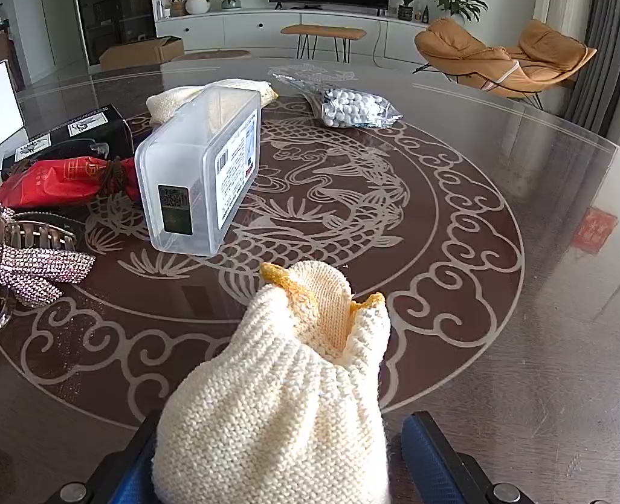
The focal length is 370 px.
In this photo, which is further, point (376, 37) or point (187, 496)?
point (376, 37)

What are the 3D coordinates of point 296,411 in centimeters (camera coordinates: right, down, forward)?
(-0.3, 3.6, 7.9)

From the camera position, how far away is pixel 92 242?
186mm

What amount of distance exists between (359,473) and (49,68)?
514.5cm

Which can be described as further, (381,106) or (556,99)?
(556,99)

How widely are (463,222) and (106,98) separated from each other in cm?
43.2

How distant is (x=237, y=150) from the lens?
0.178 m

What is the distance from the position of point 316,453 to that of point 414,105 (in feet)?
1.227

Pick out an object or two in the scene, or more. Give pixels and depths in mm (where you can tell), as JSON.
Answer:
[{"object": "red packet", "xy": [63, 180], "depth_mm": 174}, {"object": "clear plastic box", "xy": [202, 171]}, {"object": "cream knitted glove", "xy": [274, 480], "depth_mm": 67}]

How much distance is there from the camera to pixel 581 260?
7.86 inches

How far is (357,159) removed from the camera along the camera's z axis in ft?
0.848

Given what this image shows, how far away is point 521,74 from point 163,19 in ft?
8.612

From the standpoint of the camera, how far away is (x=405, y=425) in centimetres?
11.0

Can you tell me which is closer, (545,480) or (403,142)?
(545,480)

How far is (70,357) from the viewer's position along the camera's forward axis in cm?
13.0

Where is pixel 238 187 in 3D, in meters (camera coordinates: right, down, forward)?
(-0.037, -0.035, 0.196)

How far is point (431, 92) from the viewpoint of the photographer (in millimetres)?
418

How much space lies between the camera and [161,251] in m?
0.180
